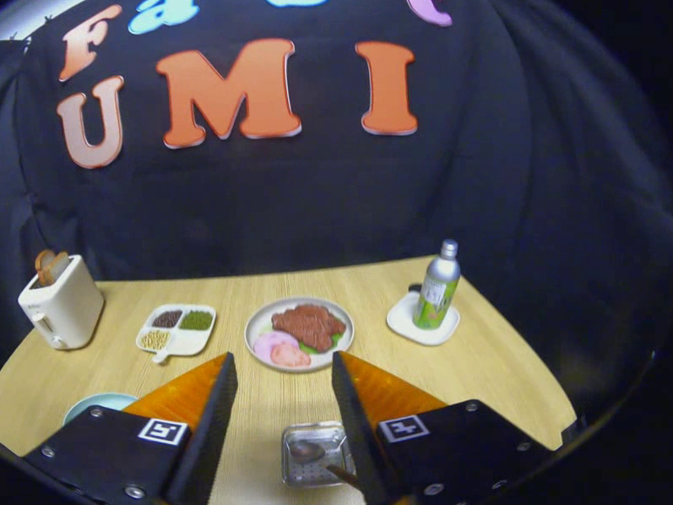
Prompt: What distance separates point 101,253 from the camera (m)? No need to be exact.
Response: 0.71 m

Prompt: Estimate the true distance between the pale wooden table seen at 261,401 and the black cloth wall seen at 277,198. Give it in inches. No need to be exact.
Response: 21 in

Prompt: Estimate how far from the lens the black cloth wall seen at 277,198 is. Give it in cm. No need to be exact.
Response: 68 cm

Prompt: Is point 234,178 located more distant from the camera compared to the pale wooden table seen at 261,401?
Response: yes

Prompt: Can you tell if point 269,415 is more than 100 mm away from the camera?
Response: yes

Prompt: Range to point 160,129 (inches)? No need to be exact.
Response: 21 in

